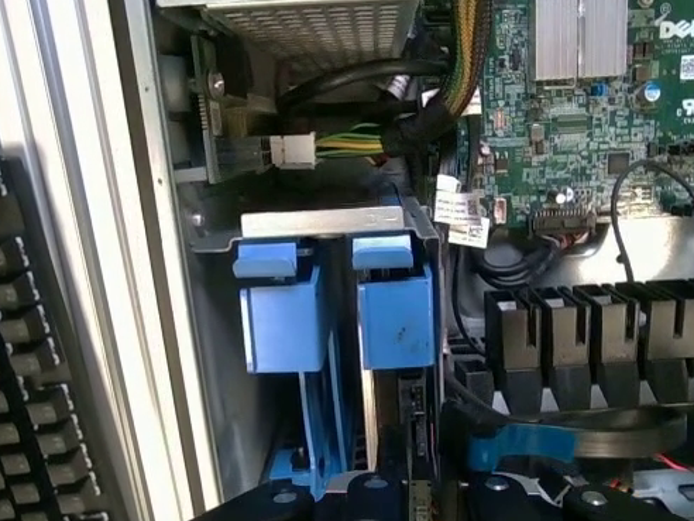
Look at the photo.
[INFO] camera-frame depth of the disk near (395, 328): 6.3 inches
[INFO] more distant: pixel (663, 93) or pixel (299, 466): pixel (663, 93)
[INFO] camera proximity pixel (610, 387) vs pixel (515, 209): pixel (610, 387)
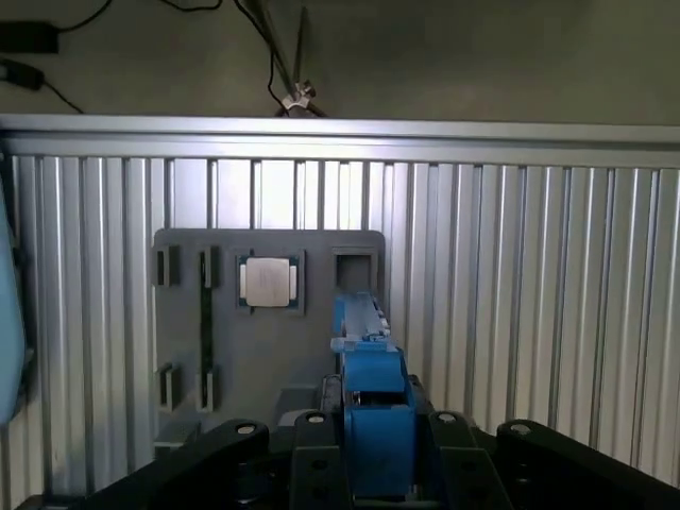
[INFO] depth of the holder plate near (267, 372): 14.9 inches
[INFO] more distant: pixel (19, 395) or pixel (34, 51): pixel (34, 51)
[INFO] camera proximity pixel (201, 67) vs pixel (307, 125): pixel (307, 125)
